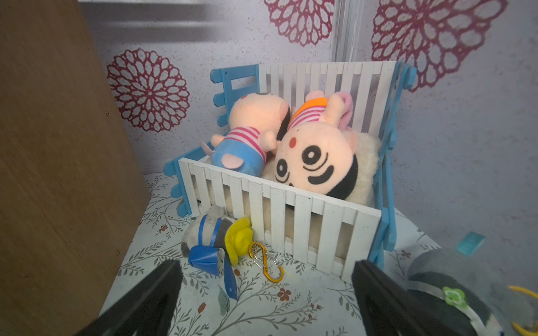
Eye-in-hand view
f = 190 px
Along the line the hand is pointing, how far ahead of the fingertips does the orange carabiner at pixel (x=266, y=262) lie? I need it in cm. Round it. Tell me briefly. About 11 centimeters, forward only.
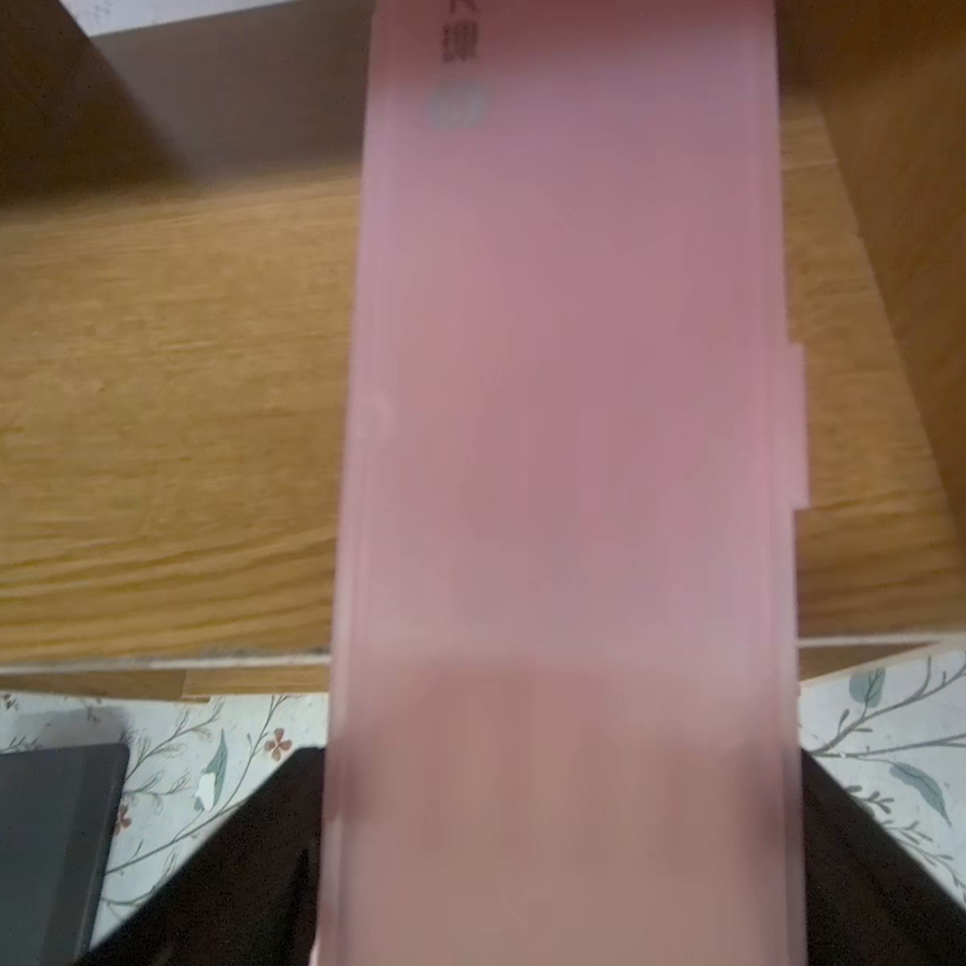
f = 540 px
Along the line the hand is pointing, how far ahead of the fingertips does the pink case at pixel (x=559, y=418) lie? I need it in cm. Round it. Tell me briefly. About 2 centimeters, forward only.
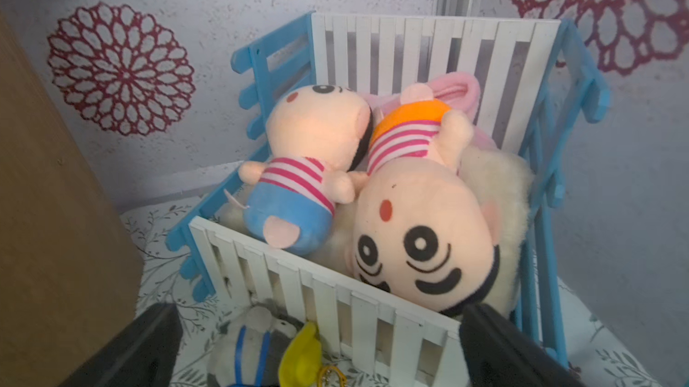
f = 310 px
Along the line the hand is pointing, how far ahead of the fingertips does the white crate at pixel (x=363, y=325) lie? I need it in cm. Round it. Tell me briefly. About 9 centimeters, forward only.
